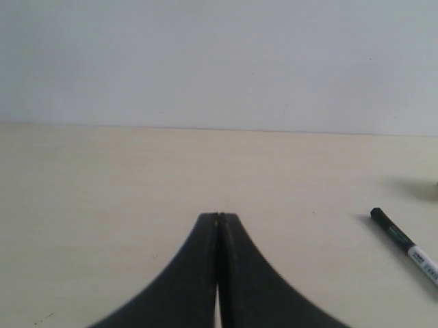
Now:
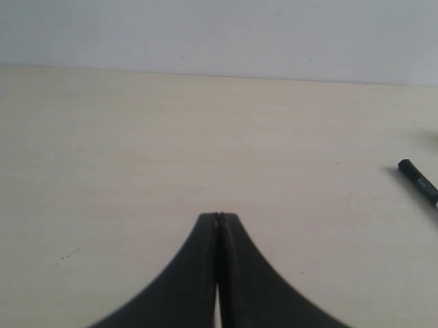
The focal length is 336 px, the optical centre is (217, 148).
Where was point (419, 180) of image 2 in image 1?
[391, 228]
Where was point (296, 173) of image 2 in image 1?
[273, 225]
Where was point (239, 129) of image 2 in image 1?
[218, 181]
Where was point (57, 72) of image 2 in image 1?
[39, 128]
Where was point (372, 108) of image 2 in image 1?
[344, 158]
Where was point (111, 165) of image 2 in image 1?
[89, 222]
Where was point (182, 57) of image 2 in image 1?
[163, 111]
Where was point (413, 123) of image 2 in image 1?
[383, 171]
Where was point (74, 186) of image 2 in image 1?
[51, 246]
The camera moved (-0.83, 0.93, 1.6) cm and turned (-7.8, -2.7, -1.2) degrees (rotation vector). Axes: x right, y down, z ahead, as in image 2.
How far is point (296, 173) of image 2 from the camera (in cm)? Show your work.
Same point in image 1: (273, 225)
Lens distortion: small
Without the rotation = (273, 225) rotated by (7.8, 2.7, 1.2) degrees = (287, 180)
Shift in x = 287 - 296 = -9 px, too small to triangulate
Depth ≈ 43.3 cm
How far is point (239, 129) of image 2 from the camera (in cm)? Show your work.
Same point in image 1: (218, 181)
Lens distortion: small
Without the rotation = (218, 181) rotated by (7.8, 2.7, 1.2) degrees = (234, 135)
Shift in y = 135 - 129 = 6 px, too small to triangulate
Depth ≈ 51.5 cm
